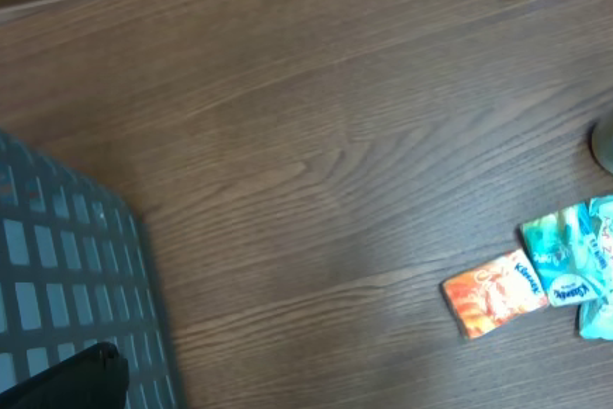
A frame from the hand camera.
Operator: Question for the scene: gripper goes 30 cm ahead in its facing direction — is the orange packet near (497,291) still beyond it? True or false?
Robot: false
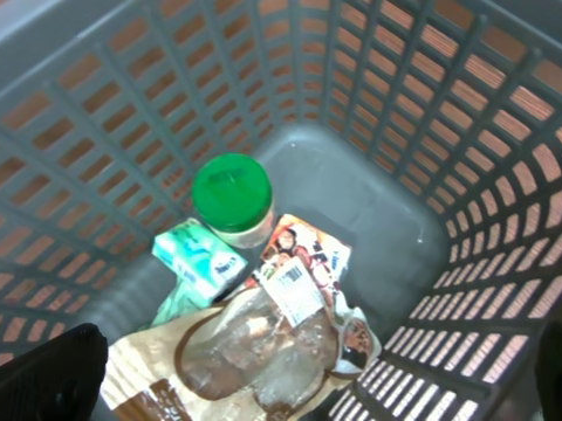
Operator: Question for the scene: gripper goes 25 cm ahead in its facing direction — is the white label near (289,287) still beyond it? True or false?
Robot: false
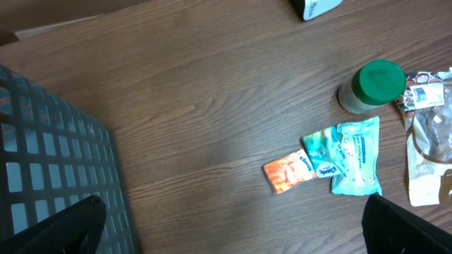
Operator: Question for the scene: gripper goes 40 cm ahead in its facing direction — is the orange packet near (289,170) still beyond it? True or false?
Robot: false
